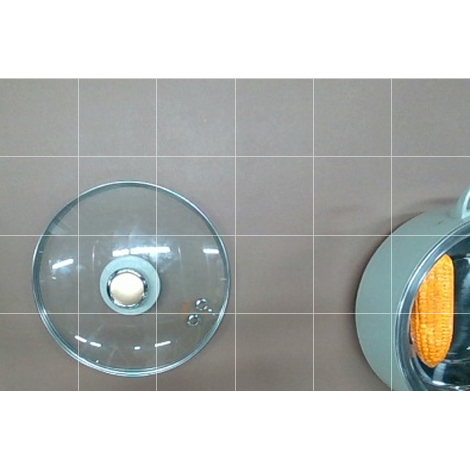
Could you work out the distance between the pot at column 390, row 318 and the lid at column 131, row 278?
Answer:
279 mm
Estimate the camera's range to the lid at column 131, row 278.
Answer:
514 mm
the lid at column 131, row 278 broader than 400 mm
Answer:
no
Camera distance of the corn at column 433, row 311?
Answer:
500 mm
